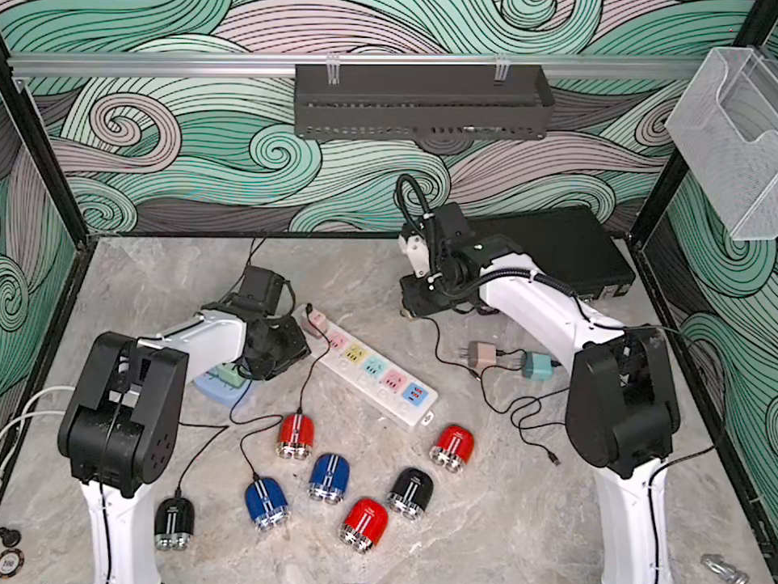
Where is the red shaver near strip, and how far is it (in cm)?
(296, 432), 91.9 cm
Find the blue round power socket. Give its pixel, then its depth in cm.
(216, 390), 97.2 cm
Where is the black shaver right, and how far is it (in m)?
(410, 489), 0.860 m
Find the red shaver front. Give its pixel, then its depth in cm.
(367, 522), 82.9 cm
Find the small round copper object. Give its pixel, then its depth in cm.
(9, 563), 82.1 cm
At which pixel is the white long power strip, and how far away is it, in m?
(363, 374), 0.990 m
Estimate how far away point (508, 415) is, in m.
0.970
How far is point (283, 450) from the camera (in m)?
0.911
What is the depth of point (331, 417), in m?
0.970
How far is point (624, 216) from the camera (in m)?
1.264
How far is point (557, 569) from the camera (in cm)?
82.0
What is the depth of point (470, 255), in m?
0.723
